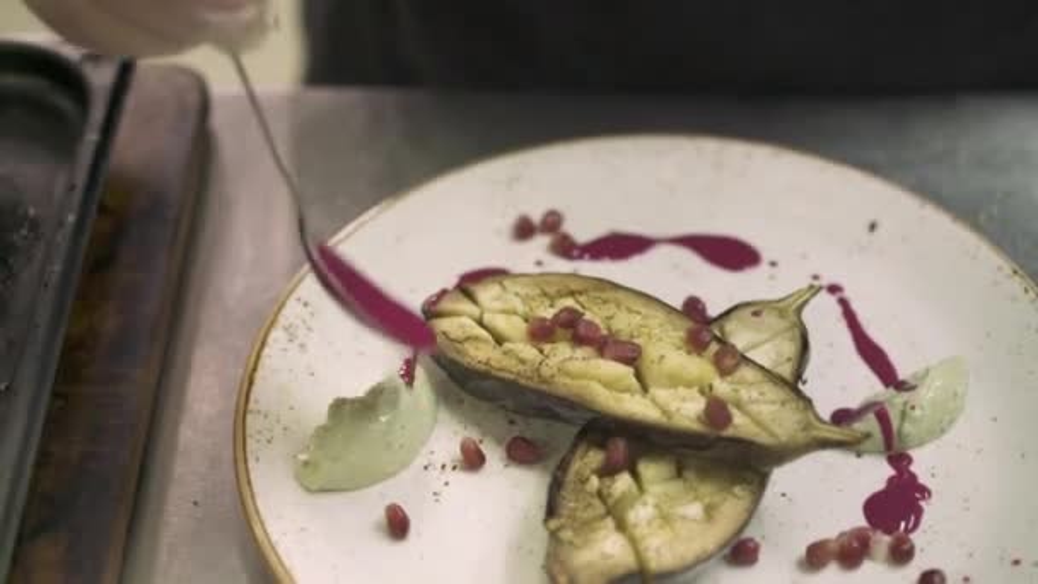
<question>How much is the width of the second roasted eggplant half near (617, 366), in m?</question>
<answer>It measures about 0.044 m.</answer>
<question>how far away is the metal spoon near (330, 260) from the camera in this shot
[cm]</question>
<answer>Around 65.6 cm.</answer>
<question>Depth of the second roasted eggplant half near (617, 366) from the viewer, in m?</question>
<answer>Its depth is about 0.598 m.</answer>
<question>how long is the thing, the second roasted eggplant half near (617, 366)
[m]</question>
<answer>Somewhere around 0.155 m.</answer>
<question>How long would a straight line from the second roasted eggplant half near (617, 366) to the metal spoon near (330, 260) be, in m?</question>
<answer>That's roughly 0.124 m.</answer>
